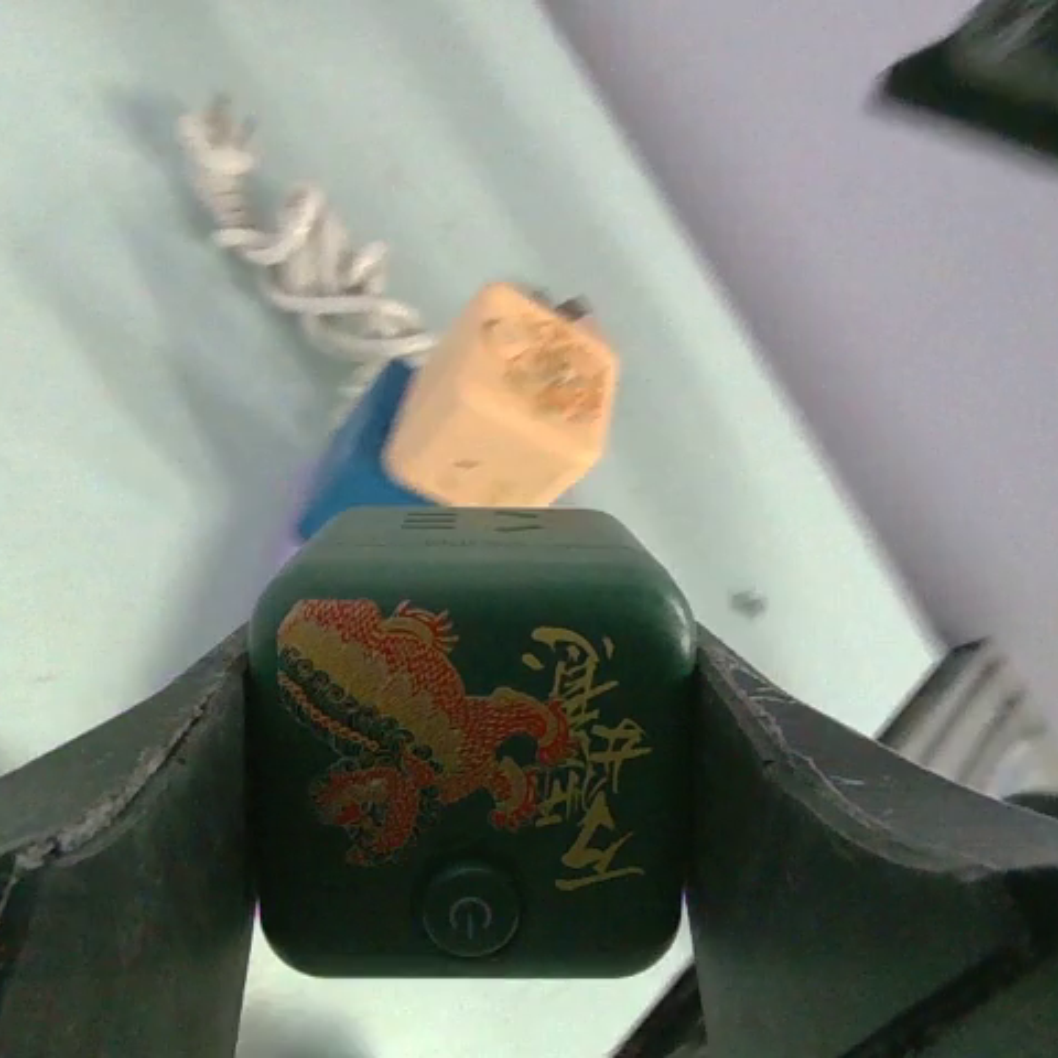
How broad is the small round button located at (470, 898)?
1.2 cm
